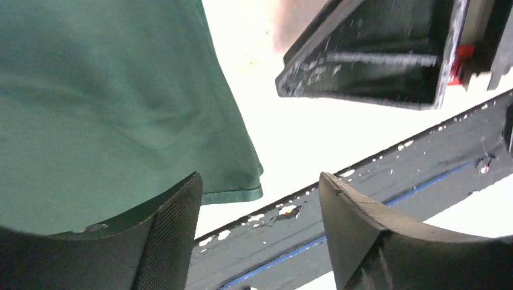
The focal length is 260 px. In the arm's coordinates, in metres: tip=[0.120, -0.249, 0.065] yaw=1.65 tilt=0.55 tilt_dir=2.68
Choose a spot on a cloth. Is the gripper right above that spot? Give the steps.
Cloth: at (121, 119)
Going straight down, the gripper lands at: (238, 143)
Error right in the image ≈ -0.075 m
Error up in the image ≈ 0.026 m
Image right, in the arm's axes = (cos(yaw), sin(yaw)) = (cos(1.65), sin(1.65)) = (-0.079, 0.997)
Image up, in the arm's axes = (-sin(yaw), cos(yaw)) = (-0.997, -0.079)
Move = error right · image right + error up · image up = -0.075 · (-0.079, 0.997) + 0.026 · (-0.997, -0.079) = (-0.020, -0.077) m
Goal = tip + move = (0.120, -0.249) + (-0.020, -0.077) = (0.100, -0.326) m
Length of the move = √((-0.020)² + (-0.077)²) = 0.080 m
Lined up (within 0.02 m)? 0.080 ≥ 0.02, so no
